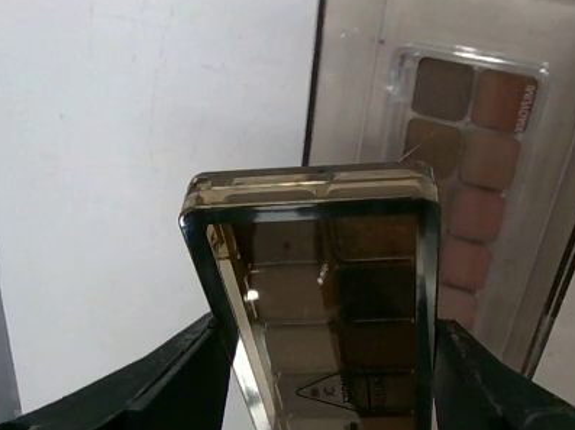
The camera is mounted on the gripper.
Q: Under 20cm from my fingertips to the brown palette at pixel column 468, row 115? (yes/no)
A: yes
